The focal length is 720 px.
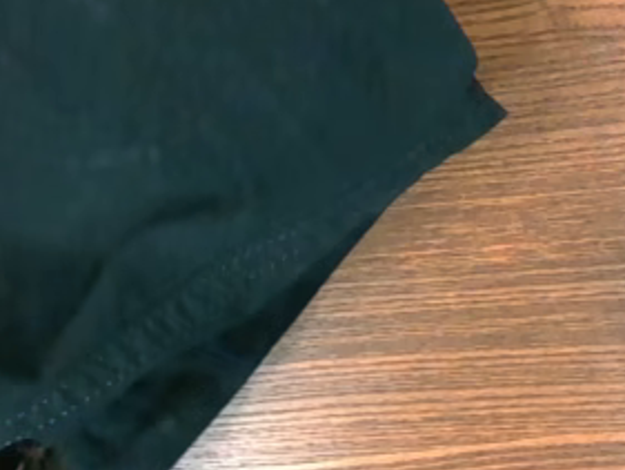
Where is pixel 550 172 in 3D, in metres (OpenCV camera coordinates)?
(0.070, -0.018, 0.205)

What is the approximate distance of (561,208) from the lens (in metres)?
0.206

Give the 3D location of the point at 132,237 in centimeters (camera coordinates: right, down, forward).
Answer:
(-5.5, 0.0, 23.3)

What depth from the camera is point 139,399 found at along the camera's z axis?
9.48 inches

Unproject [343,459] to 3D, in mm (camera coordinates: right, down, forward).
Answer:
(11, 73, 237)

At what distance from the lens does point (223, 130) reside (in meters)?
0.219

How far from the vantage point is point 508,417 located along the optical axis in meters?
0.223

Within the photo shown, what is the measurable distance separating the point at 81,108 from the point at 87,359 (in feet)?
0.256

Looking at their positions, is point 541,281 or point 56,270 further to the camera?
point 56,270

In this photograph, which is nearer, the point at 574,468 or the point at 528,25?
the point at 528,25

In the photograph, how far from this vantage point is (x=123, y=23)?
0.713ft

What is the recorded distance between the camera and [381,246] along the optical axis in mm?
220

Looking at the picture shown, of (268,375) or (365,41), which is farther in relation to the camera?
(268,375)

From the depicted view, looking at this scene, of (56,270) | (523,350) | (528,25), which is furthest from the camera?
(56,270)

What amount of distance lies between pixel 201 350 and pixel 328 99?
8.9 centimetres

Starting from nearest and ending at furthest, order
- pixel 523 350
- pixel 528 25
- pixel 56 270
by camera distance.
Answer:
pixel 528 25, pixel 523 350, pixel 56 270

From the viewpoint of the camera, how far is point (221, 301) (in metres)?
0.228

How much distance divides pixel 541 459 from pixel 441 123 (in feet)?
0.364

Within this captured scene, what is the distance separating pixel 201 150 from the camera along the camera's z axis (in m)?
0.222

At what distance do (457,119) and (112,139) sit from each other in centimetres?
10.5

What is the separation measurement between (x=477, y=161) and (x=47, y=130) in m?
0.132

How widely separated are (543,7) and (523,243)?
68 millimetres

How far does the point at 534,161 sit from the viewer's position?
20.5 cm
